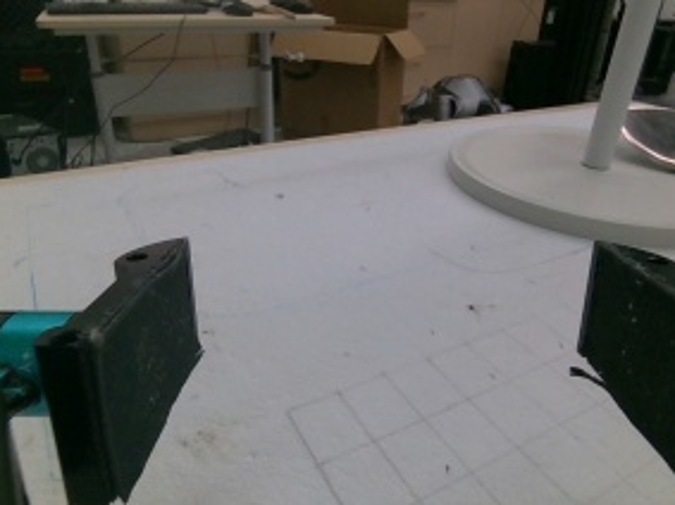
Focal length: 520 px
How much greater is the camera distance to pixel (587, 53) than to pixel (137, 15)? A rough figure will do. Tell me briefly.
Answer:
By about 100cm.
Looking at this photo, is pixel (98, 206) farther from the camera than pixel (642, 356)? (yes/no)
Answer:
yes
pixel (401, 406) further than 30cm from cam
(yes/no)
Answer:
no
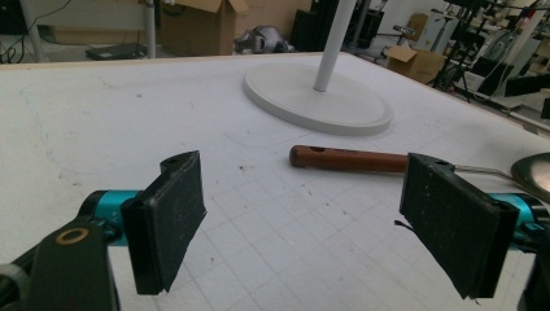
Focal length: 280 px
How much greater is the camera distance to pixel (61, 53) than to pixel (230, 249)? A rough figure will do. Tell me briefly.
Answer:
By about 172cm.
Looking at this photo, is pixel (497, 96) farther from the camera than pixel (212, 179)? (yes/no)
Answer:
yes
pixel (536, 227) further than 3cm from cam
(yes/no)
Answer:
yes
